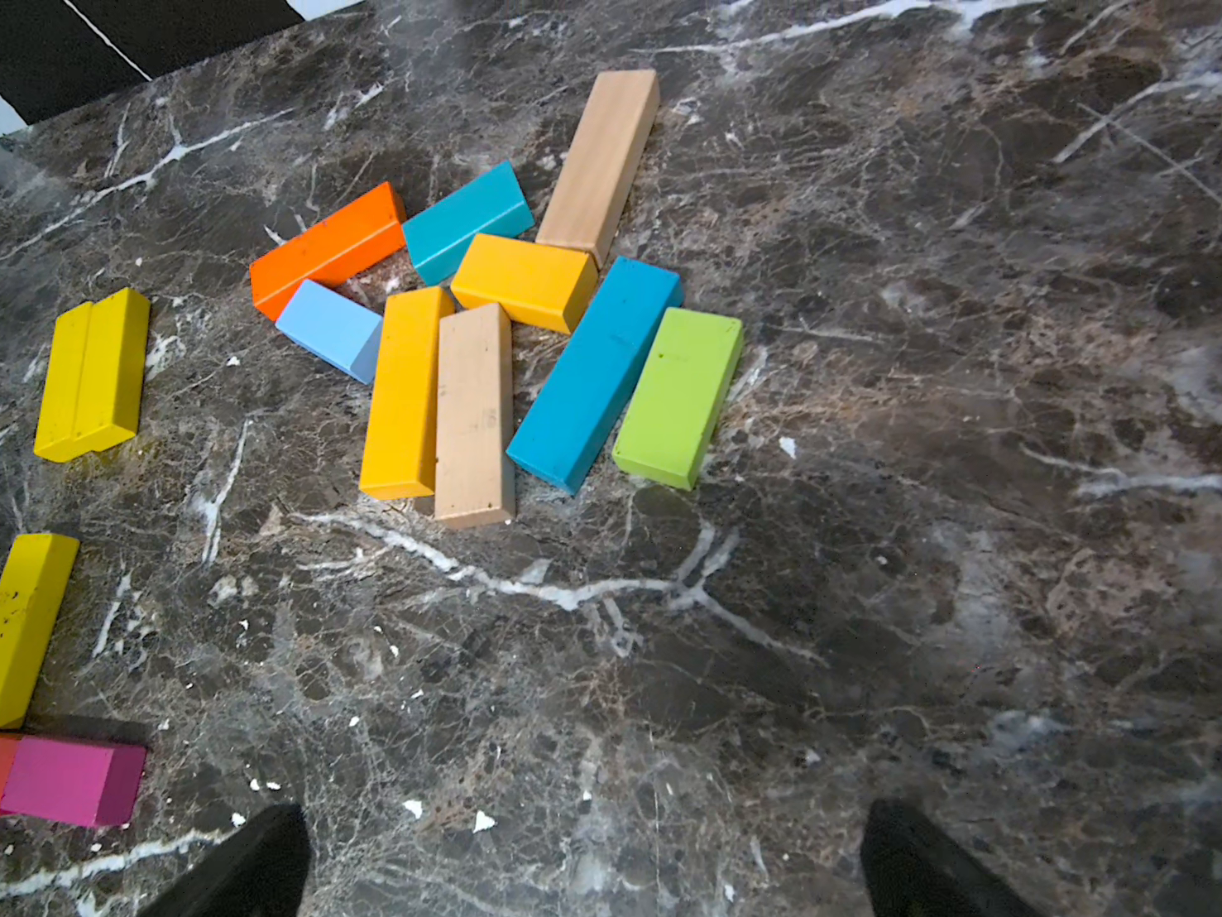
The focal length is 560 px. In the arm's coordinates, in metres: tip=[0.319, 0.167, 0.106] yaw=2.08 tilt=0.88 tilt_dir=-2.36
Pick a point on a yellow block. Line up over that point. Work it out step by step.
Yellow block: at (8, 656)
Going straight down, the gripper lands at: (670, 789)
Offset right in the image: about -0.316 m
Offset up in the image: about 0.047 m
Image right, in the arm's axes = (cos(yaw), sin(yaw)) = (cos(2.08), sin(2.08)) = (-0.487, 0.873)
Image up, in the arm's axes = (-sin(yaw), cos(yaw)) = (-0.873, -0.487)
Move = offset right * image right + offset up * image up = -0.316 * (-0.487, 0.873) + 0.047 * (-0.873, -0.487) = (0.113, -0.299) m
Target = tip + move = (0.319, 0.167) + (0.113, -0.299) = (0.432, -0.132) m
Distance to move = sqrt(0.113^2 + (-0.299)^2) = 0.320 m
Already lined up (within 0.02 m)? 0.320 >= 0.02, so no
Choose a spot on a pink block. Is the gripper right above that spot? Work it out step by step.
Pink block: at (74, 780)
Going straight down, the gripper lands at: (670, 789)
Offset right in the image: about -0.250 m
Offset up in the image: about -0.002 m
Image right, in the arm's axes = (cos(yaw), sin(yaw)) = (cos(2.08), sin(2.08)) = (-0.487, 0.873)
Image up, in the arm's axes = (-sin(yaw), cos(yaw)) = (-0.873, -0.487)
Move = offset right * image right + offset up * image up = -0.250 * (-0.487, 0.873) + (-0.002) * (-0.873, -0.487) = (0.123, -0.217) m
Target = tip + move = (0.319, 0.167) + (0.123, -0.217) = (0.442, -0.050) m
Distance to move = sqrt(0.123^2 + (-0.217)^2) = 0.249 m
Lined up (within 0.02 m)? 0.249 >= 0.02, so no
